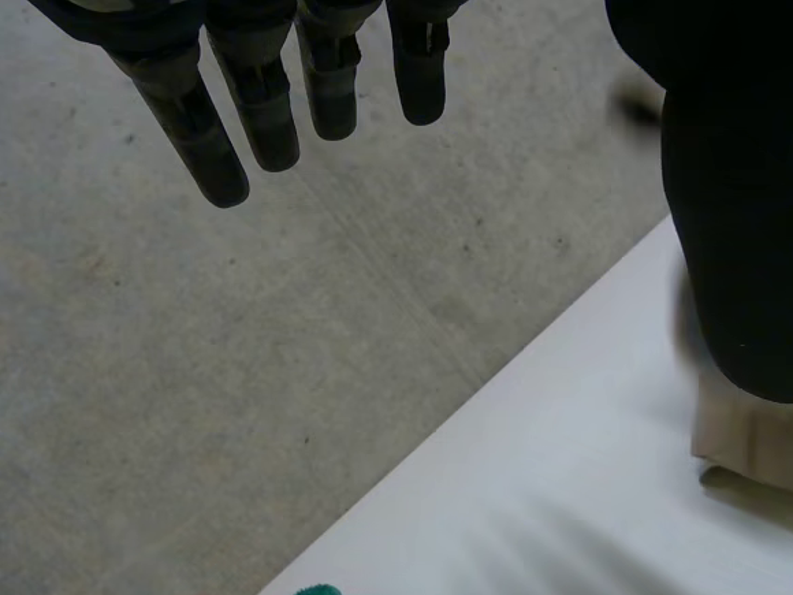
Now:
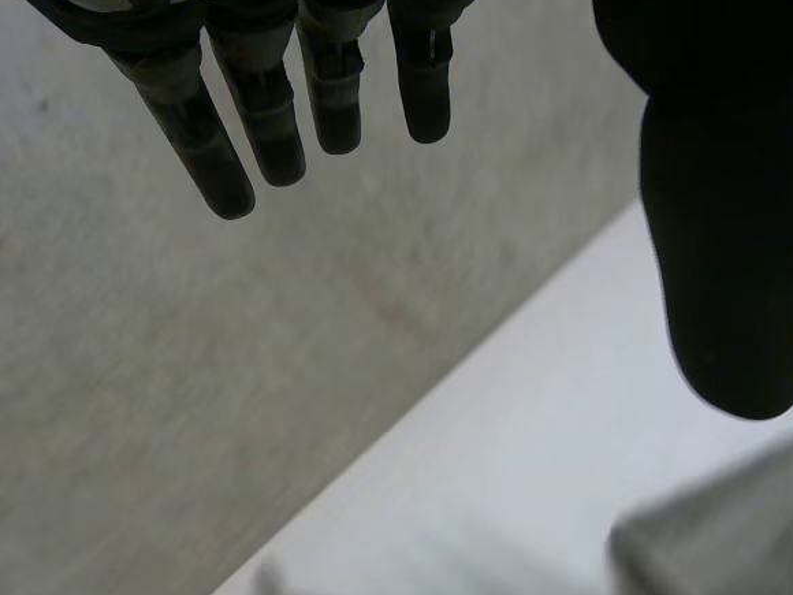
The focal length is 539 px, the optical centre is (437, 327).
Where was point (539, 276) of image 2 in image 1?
[597, 265]
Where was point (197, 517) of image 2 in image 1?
[270, 500]
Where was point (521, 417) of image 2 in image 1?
[561, 410]
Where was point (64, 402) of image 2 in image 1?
[156, 397]
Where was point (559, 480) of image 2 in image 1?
[585, 473]
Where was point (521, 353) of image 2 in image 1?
[571, 345]
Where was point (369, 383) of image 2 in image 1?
[425, 376]
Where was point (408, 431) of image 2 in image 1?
[461, 422]
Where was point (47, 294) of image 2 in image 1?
[137, 304]
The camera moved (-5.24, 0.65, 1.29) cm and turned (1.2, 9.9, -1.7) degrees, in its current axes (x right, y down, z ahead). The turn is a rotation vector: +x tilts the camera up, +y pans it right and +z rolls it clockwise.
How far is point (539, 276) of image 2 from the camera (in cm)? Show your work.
Match in image 1: (597, 265)
Lens distortion: small
With the camera's turn undone = (597, 265) rotated by (-1.2, -9.9, 1.7) degrees = (501, 282)
Shift in x = 501 - 539 = -38 px
Pixels from centre = 501 - 437 = 64 px
Depth = (focal length × move right - pixels from centre × move ahead) / shift = (539 × (-5.24) - 64 × 1.29) / (-38) = (-2824.36 - 82.56) / (-38) = -2906.92 / (-38) = 76.5 cm
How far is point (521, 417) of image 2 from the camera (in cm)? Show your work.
Match in image 1: (561, 410)
Lens distortion: small
With the camera's turn undone = (561, 410) rotated by (-1.2, -9.9, 1.7) degrees = (463, 422)
Shift in x = 463 - 521 = -58 px
Pixels from centre = 463 - 437 = 26 px
Depth = (focal length × move right - pixels from centre × move ahead) / shift = (539 × (-5.24) - 26 × 1.29) / (-58) = (-2824.36 - 33.54) / (-58) = -2857.9 / (-58) = 49.3 cm
